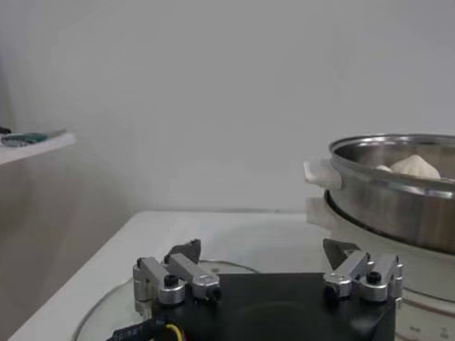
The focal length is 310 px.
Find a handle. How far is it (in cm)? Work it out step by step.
Location: (321, 175)
Edges: (305, 174), (340, 174)
Span in pixels = 340 - 305 = 35 px
Actual span ~ 4.4 cm
Distance = focal length * actual span / span in pixels = 310 * 4.4 / 35 = 39.0 cm
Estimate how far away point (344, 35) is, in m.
0.641
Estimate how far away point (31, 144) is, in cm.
51.8
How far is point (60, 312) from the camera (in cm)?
43.4
